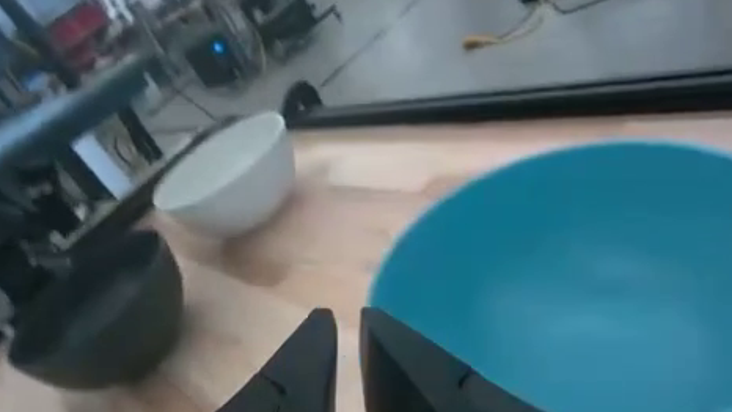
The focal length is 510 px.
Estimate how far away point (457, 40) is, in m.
3.041
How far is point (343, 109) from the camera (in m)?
0.590
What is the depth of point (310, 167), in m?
0.555
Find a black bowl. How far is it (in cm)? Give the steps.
Position in the image: (98, 354)
Endpoints: (48, 383), (169, 250)
Size in pixels = √((169 - 48)² + (383 - 250)²) = 180 px
Actual size ≈ 12.6 cm
Distance = focal length · actual size / size in pixels = 510 · 12.6 / 180 = 35.7 cm
